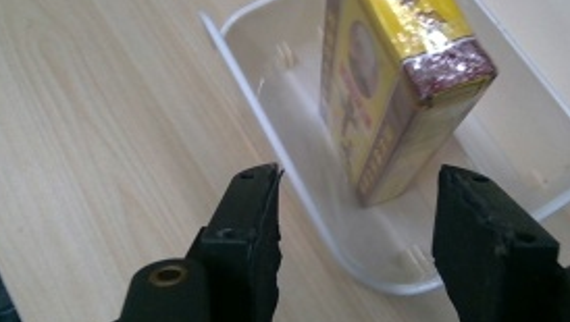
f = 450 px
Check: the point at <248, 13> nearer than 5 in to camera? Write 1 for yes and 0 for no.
0
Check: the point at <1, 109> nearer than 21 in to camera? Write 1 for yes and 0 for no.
1
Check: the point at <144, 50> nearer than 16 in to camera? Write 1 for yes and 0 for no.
1
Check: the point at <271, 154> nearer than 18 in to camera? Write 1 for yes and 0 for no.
1
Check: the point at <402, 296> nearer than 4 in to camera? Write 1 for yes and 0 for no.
0
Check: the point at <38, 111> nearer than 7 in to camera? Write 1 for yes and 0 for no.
0
